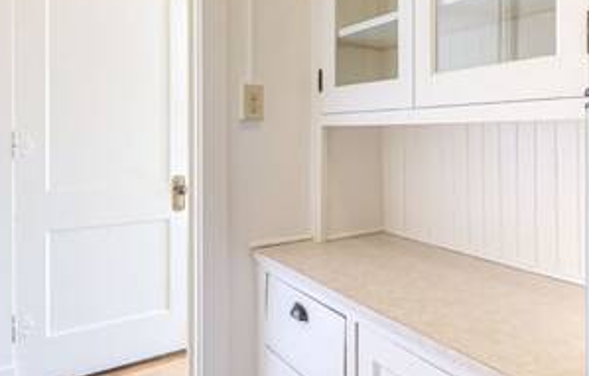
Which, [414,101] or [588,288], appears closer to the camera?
[588,288]

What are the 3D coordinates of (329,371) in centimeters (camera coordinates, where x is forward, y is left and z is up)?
(125, -10, -43)

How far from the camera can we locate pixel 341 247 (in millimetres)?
1636

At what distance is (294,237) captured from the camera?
1.72 metres

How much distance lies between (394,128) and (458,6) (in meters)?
0.67

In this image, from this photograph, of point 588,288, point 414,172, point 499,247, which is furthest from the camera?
point 414,172

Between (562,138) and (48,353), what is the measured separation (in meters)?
2.36

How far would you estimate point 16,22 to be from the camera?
89.3 inches

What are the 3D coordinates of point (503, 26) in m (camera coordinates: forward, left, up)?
(1.02, -0.47, 0.36)

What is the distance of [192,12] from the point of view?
1521 mm

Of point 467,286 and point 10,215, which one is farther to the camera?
point 10,215

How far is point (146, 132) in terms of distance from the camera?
2.60 meters

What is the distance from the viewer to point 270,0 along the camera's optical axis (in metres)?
1.60

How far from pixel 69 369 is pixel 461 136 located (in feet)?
6.93

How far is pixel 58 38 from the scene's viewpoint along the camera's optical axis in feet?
7.73

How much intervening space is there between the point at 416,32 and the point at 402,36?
56 millimetres

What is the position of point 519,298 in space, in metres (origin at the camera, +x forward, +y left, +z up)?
(1.10, -0.52, -0.25)

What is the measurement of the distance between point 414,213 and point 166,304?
1565 millimetres

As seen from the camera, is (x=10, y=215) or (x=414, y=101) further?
(x=10, y=215)

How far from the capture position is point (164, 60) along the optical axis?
2.60 m

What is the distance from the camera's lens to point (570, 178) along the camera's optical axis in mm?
1174

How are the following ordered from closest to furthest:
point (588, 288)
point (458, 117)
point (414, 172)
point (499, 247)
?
point (588, 288) < point (458, 117) < point (499, 247) < point (414, 172)

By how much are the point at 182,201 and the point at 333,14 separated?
1478 millimetres
